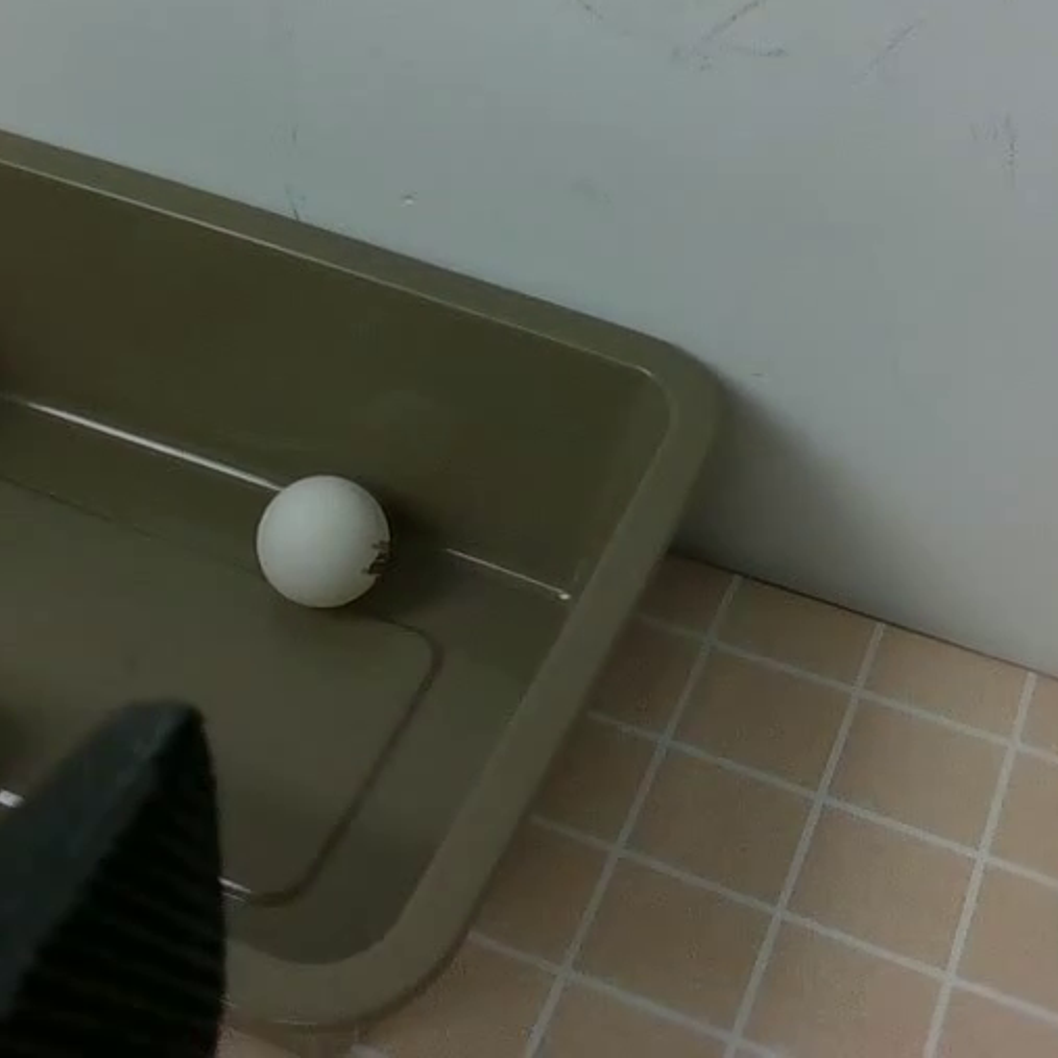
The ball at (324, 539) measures 3.9cm across.
